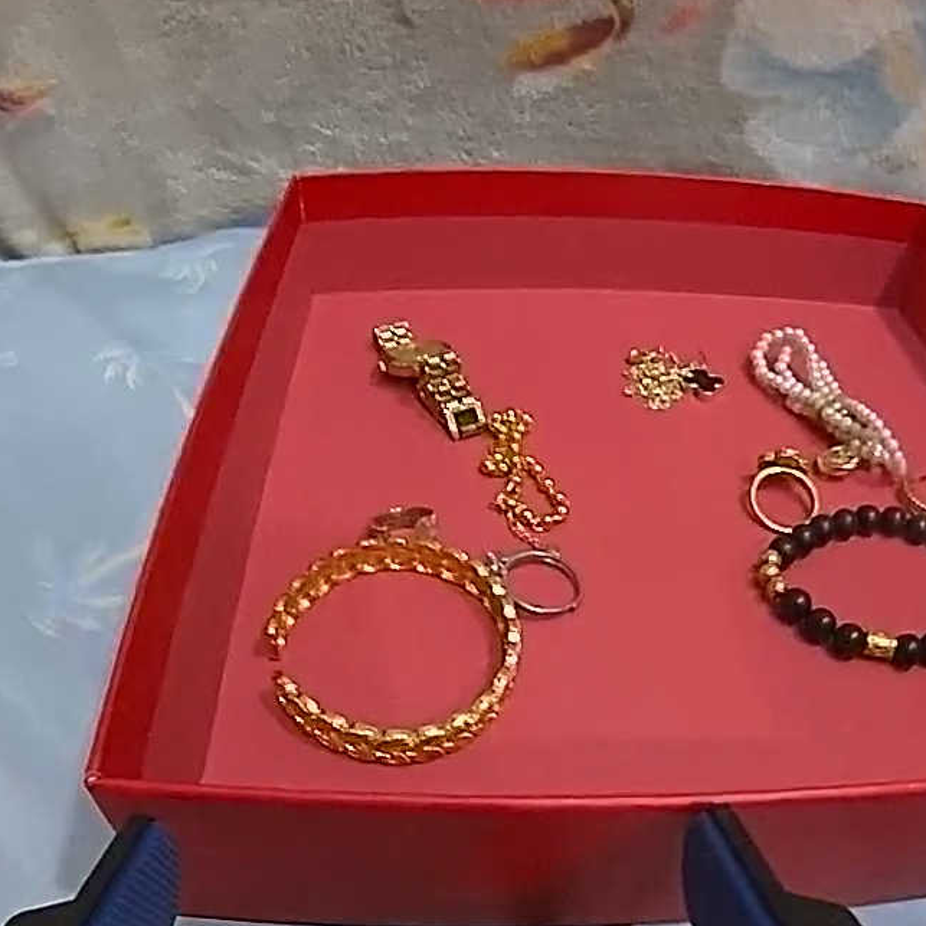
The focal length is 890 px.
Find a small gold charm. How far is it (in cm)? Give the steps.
Pixel: (658, 379)
Edges: (627, 370), (713, 394)
Size in pixels = √((713 - 627)² + (394 - 370)²) = 89 px
Physical size ≈ 2.9 cm
Depth = focal length · physical size / size in pixels = 890 · 2.9 / 89 = 29.0 cm
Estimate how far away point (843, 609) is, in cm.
20.6
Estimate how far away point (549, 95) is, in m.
0.343
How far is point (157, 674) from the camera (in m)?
0.154
